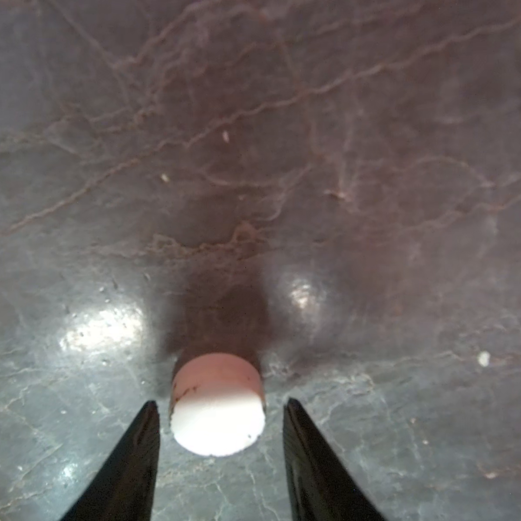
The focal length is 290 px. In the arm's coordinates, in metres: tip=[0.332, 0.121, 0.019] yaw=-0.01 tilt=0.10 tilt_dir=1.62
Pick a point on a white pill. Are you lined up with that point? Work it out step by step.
White pill: pixel (218, 402)
Spot straight below the gripper: (214, 420)
Error right in the picture ≈ 0.001 m
Error up in the picture ≈ 0.008 m
Picture right, in the arm's axes = (cos(yaw), sin(yaw)) = (cos(-0.01), sin(-0.01)) = (1.000, -0.010)
Picture up, in the arm's axes = (-sin(yaw), cos(yaw)) = (0.010, 1.000)
Move = error right × picture right + error up × picture up = 0.001 × (1.000, -0.010) + 0.008 × (0.010, 1.000) = (0.001, 0.008) m
Goal = tip + move = (0.332, 0.121) + (0.001, 0.008) = (0.333, 0.129) m
Length of the move = √(0.001² + 0.008²) = 0.008 m
Lined up (within 0.02 m)? 0.008 < 0.02, so yes
